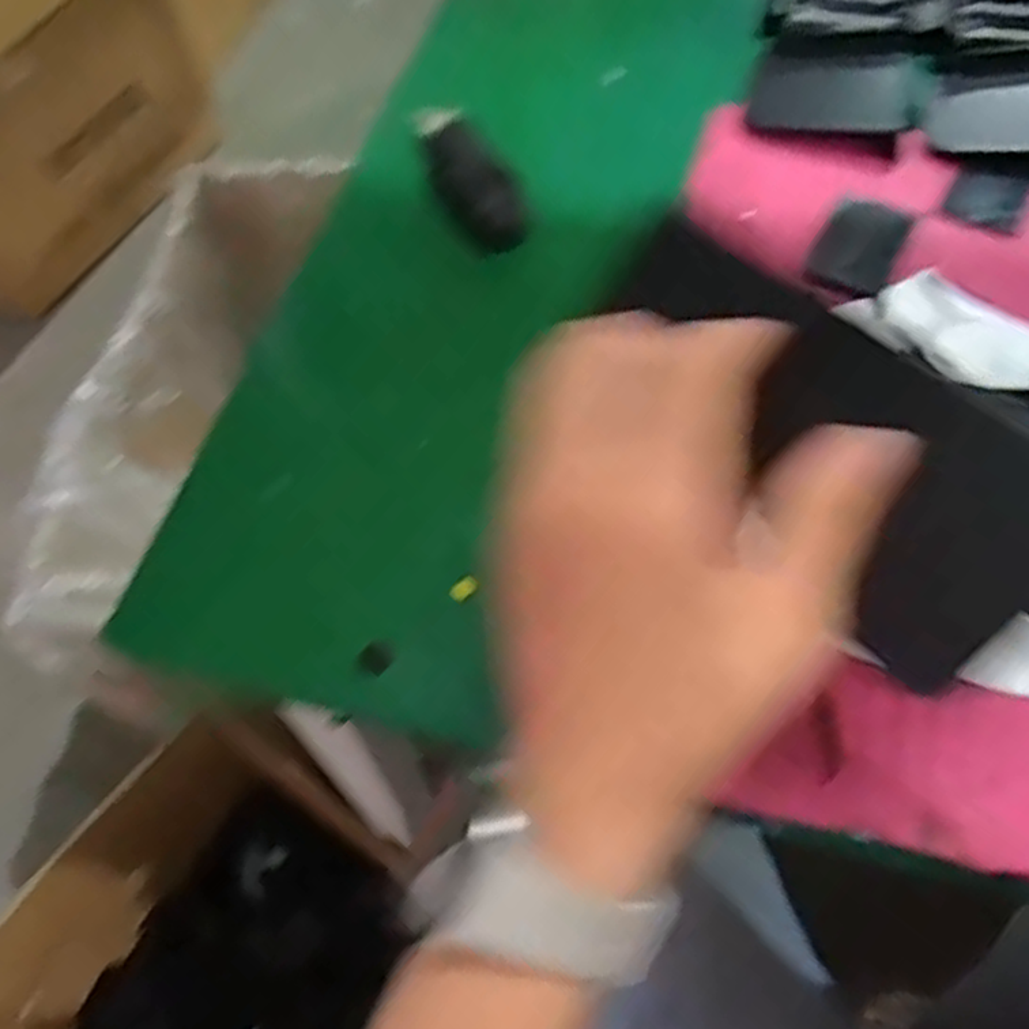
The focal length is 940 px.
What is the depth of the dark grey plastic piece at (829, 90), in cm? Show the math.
Edge pixels: (750, 88), (930, 95)
Real size ~ 8.9 cm
Apparent size = sqrt((930 - 750)**2 + (95 - 88)**2) = 180 px
Distance = focal length * real size / apparent size = 940 * 8.9 / 180 = 46.5 cm
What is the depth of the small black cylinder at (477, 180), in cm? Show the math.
Edge pixels: (417, 113), (520, 243)
Real size ~ 7.8 cm
Apparent size = sqrt((520 - 417)**2 + (243 - 113)**2) = 166 px
Distance = focal length * real size / apparent size = 940 * 7.8 / 166 = 44.2 cm
